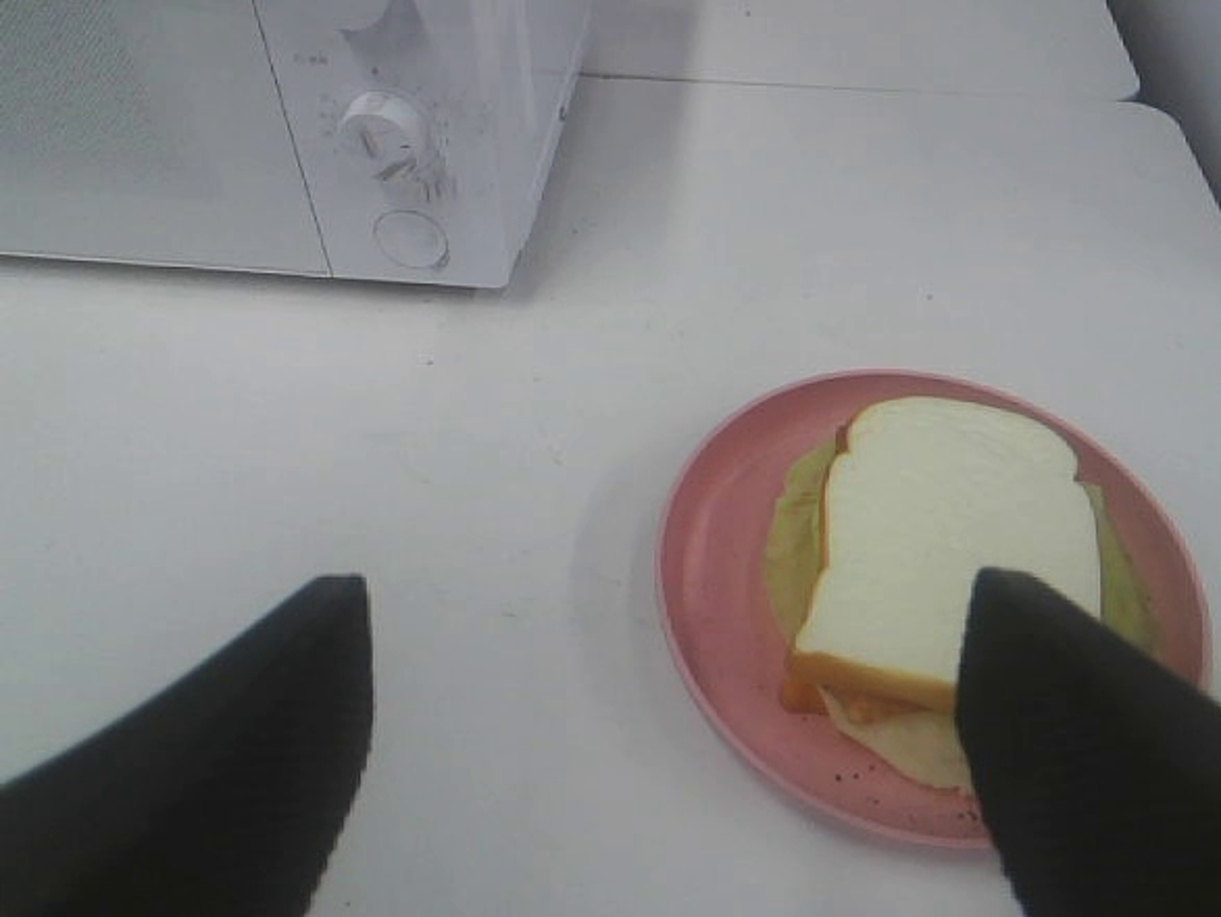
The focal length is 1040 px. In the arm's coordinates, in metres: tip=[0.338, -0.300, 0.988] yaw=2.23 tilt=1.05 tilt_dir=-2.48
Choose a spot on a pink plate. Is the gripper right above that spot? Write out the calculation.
Pink plate: pixel (719, 565)
Spot straight below the gripper: below the picture
Error right in the picture ≈ 0.031 m
Error up in the picture ≈ 0.164 m
Picture right, in the arm's axes = (cos(yaw), sin(yaw)) = (cos(2.23), sin(2.23)) = (-0.612, 0.790)
Picture up, in the arm's axes = (-sin(yaw), cos(yaw)) = (-0.790, -0.612)
Move = error right · picture right + error up · picture up = 0.031 · (-0.612, 0.790) + 0.164 · (-0.790, -0.612) = (-0.149, -0.076) m
Target = tip + move = (0.338, -0.300) + (-0.149, -0.076) = (0.189, -0.376) m
Length of the move = √((-0.149)² + (-0.076)²) = 0.167 m
Lined up (within 0.02 m)? 0.167 ≥ 0.02, so no
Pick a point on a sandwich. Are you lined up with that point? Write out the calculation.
Sandwich: pixel (938, 544)
Spot straight below the gripper: below the picture
Error right in the picture ≈ 0.108 m
Error up in the picture ≈ 0.146 m
Picture right, in the arm's axes = (cos(yaw), sin(yaw)) = (cos(2.23), sin(2.23)) = (-0.612, 0.790)
Picture up, in the arm's axes = (-sin(yaw), cos(yaw)) = (-0.790, -0.612)
Move = error right · picture right + error up · picture up = 0.108 · (-0.612, 0.790) + 0.146 · (-0.790, -0.612) = (-0.181, -0.004) m
Target = tip + move = (0.338, -0.300) + (-0.181, -0.004) = (0.157, -0.304) m
Length of the move = √((-0.181)² + (-0.004)²) = 0.181 m
Lined up (within 0.02 m)? 0.181 ≥ 0.02, so no
